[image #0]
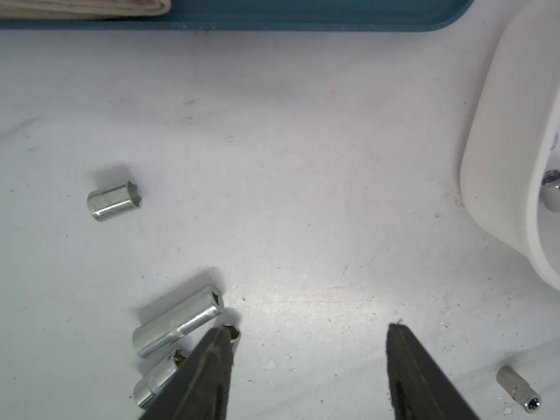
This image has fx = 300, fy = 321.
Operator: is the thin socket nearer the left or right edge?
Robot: Right.
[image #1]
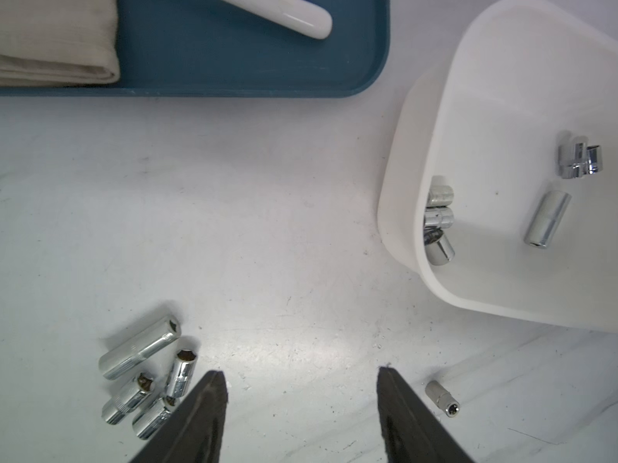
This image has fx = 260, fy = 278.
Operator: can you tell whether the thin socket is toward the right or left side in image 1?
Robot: Left.
